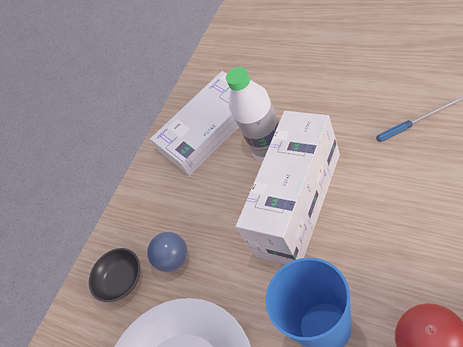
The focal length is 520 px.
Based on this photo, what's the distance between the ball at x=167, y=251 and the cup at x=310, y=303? Estimated: 20.2 centimeters.
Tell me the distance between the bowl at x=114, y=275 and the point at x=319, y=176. Roughly 33.4 centimeters.
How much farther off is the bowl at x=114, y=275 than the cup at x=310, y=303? Looks like 13.1 centimeters.
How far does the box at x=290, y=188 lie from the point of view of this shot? It's about 64.1 centimeters away.
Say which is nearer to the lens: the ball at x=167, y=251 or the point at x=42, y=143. It's the ball at x=167, y=251.
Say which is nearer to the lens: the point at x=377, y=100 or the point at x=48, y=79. The point at x=377, y=100 is closer.
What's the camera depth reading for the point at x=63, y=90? Approximately 247.0 centimeters.
